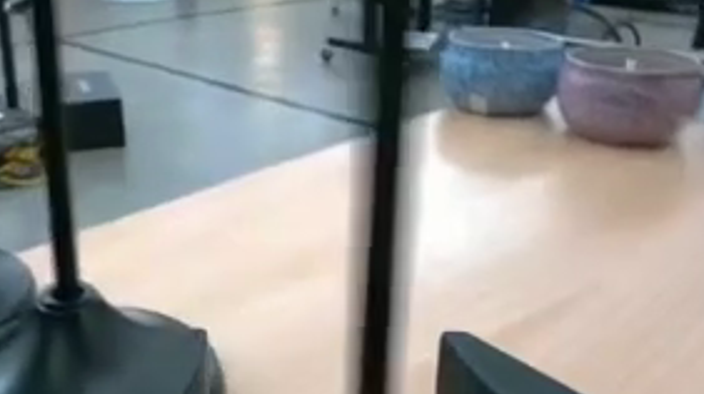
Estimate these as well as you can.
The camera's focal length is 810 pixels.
How far does the camera sit from pixel 650,225 in cm?
30.1 cm
How far off is pixel 223,325 from whoever took this picture in cm?
23.4 cm
Compare pixel 627,263 with pixel 537,53: which one is closer to the camera?
pixel 627,263
what depth is pixel 240,330 at
Use cm.
23.2 cm
